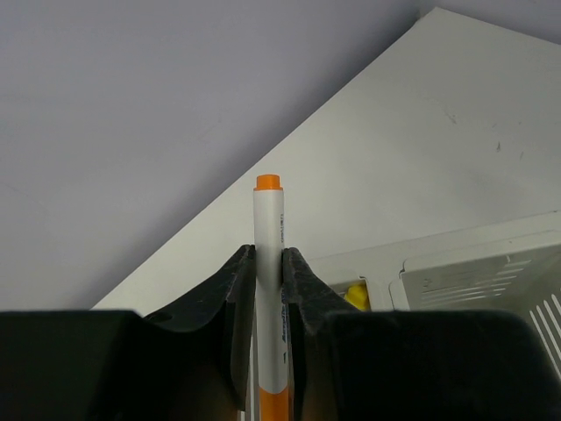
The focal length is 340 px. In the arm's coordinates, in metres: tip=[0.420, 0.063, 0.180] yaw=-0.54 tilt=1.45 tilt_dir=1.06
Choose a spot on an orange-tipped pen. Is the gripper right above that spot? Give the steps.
Orange-tipped pen: pixel (268, 229)
Where the gripper would land: (269, 252)
Gap right in the image: about 0.004 m
Gap up in the image: about 0.003 m
Image right, in the arm's axes = (cos(yaw), sin(yaw)) = (cos(-0.54), sin(-0.54)) = (0.858, -0.514)
Image up, in the arm's axes = (-sin(yaw), cos(yaw)) = (0.514, 0.858)
Move = gap right * image right + gap up * image up = 0.004 * (0.858, -0.514) + 0.003 * (0.514, 0.858) = (0.005, 0.001) m
Target = tip + move = (0.420, 0.063) + (0.005, 0.001) = (0.425, 0.064) m
Length of the move = sqrt(0.005^2 + 0.001^2) = 0.005 m
Lined up (within 0.02 m)? 0.005 < 0.02, so yes
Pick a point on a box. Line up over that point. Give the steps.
Box: pixel (474, 273)
Where the gripper would land: (269, 252)
Gap right in the image: about 0.090 m
Gap up in the image: about -0.001 m
Image right, in the arm's axes = (cos(yaw), sin(yaw)) = (cos(-0.54), sin(-0.54)) = (0.858, -0.514)
Image up, in the arm's axes = (-sin(yaw), cos(yaw)) = (0.514, 0.858)
Move = gap right * image right + gap up * image up = 0.090 * (0.858, -0.514) + (-0.001) * (0.514, 0.858) = (0.077, -0.047) m
Target = tip + move = (0.420, 0.063) + (0.077, -0.047) = (0.497, 0.016) m
Length of the move = sqrt(0.077^2 + (-0.047)^2) = 0.090 m
Already lined up (within 0.02 m)? 0.090 >= 0.02, so no
